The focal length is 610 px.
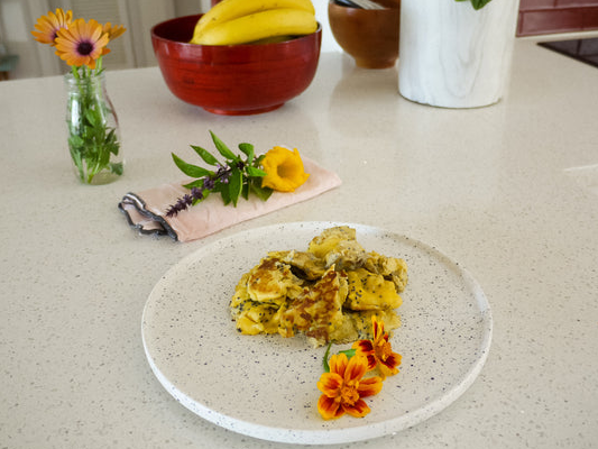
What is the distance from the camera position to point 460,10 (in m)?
1.03

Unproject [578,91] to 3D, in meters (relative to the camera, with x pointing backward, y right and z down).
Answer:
(-1.20, 0.56, -0.27)

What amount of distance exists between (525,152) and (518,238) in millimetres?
281

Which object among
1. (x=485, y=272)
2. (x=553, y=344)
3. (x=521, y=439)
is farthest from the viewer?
(x=485, y=272)

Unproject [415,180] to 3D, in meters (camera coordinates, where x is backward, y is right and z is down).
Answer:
(-0.87, 0.17, -0.06)

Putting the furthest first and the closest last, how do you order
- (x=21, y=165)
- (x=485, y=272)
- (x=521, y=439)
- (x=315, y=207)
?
(x=21, y=165) > (x=315, y=207) > (x=485, y=272) > (x=521, y=439)

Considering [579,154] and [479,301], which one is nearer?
[479,301]

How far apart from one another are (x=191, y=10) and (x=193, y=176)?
2.85 m

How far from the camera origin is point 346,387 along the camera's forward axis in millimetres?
465

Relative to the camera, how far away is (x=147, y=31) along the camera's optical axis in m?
3.54

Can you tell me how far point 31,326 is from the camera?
0.60 m

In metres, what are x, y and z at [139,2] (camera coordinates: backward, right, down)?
(-3.46, -0.91, -1.27)

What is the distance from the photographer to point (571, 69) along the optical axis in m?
1.34

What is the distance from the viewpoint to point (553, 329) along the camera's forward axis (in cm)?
56

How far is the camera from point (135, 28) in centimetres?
354

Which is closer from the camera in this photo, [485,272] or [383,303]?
[383,303]

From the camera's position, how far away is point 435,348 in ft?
1.73

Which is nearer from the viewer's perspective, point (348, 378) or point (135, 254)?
point (348, 378)

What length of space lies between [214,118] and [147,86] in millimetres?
268

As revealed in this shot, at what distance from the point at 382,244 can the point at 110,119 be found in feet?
1.43

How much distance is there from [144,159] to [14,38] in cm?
284

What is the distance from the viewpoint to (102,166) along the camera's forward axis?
0.87 meters

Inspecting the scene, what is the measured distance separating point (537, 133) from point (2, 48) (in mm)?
3147
